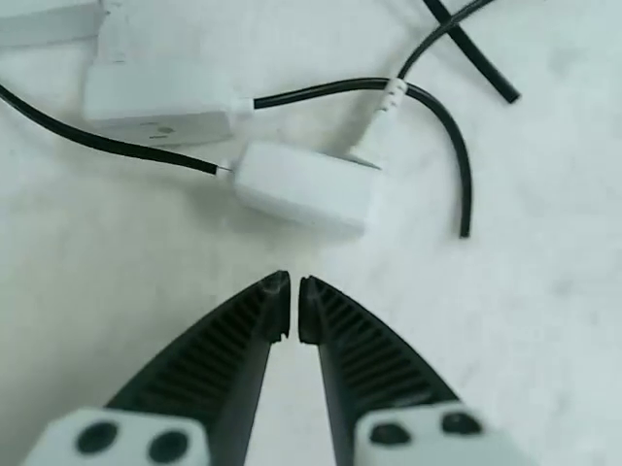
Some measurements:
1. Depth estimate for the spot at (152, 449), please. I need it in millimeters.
roughly 70 mm
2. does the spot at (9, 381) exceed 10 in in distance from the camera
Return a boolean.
false
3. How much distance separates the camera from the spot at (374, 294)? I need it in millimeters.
roughly 162 mm
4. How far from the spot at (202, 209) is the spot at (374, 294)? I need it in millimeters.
roughly 72 mm
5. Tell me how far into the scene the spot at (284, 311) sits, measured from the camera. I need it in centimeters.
roughly 12.7 cm
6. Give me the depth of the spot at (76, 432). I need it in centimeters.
roughly 7.2 cm
